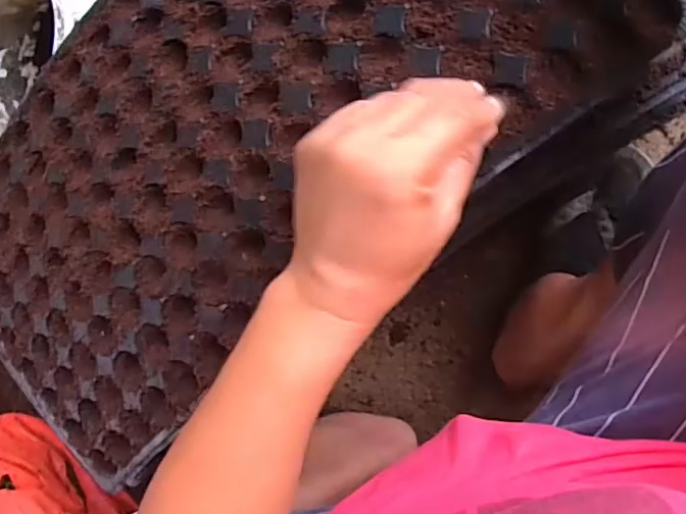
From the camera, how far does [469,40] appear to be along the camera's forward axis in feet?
1.127

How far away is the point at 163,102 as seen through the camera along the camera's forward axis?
1.341 ft

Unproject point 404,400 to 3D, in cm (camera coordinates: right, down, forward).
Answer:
(7.0, 16.4, 70.6)

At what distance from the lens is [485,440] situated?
0.364 meters

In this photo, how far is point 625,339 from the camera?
13.05 inches

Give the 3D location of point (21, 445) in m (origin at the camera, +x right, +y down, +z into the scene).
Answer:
(-0.527, 0.264, 0.879)

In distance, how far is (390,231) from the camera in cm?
27.2

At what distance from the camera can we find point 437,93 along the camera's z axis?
0.914 feet

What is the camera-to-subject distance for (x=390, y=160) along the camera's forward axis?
261 millimetres

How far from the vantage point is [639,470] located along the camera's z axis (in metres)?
0.290

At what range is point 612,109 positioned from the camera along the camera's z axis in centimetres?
39.0

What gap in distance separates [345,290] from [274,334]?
0.041m

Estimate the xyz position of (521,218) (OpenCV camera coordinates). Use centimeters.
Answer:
(18.1, -4.3, 63.2)
